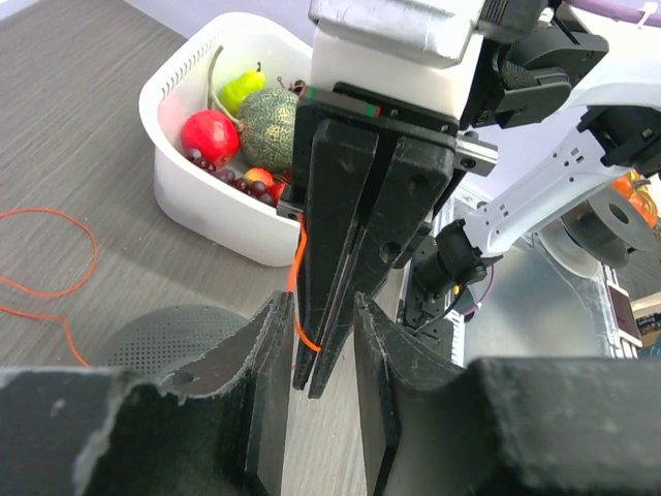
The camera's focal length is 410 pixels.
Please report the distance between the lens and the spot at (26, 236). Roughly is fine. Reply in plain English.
The spot at (26, 236) lies at roughly 444 mm from the camera.
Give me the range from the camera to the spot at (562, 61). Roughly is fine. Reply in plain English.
Relative to the camera, the spot at (562, 61) sits at a depth of 228 mm.
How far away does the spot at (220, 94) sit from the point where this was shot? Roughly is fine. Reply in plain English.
Relative to the camera, the spot at (220, 94) sits at a depth of 633 mm.
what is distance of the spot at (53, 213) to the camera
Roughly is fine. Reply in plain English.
Along the camera's viewing axis, the spot at (53, 213) is 470 mm out.
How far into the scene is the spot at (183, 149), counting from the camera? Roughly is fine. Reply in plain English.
Looking through the camera, the spot at (183, 149) is about 561 mm away.
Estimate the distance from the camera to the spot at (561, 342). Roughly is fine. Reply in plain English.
The camera's distance to the spot at (561, 342) comes out to 775 mm.
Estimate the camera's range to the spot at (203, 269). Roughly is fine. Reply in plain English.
The distance between the lens and the spot at (203, 269) is 521 mm.
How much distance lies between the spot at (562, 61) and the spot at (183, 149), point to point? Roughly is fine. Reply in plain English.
From the spot at (562, 61) to the spot at (183, 149) it is 475 mm.
